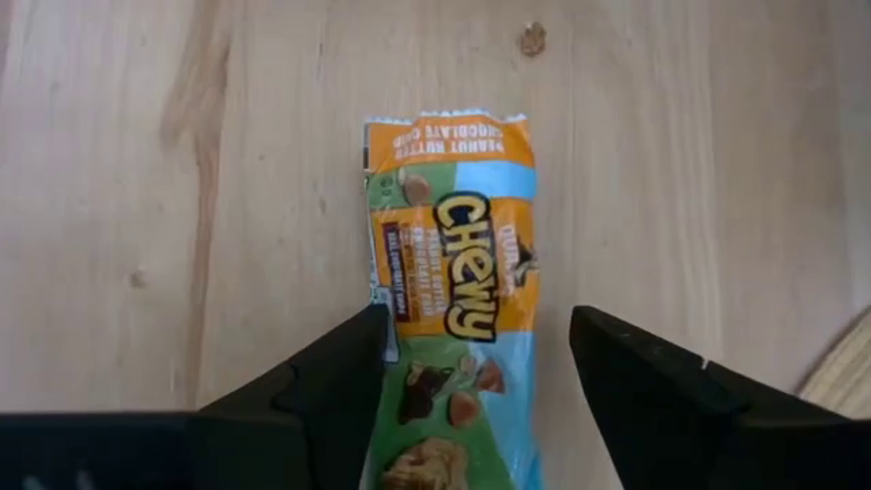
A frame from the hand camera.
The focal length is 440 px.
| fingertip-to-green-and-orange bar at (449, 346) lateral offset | Left by 0.8 cm. |
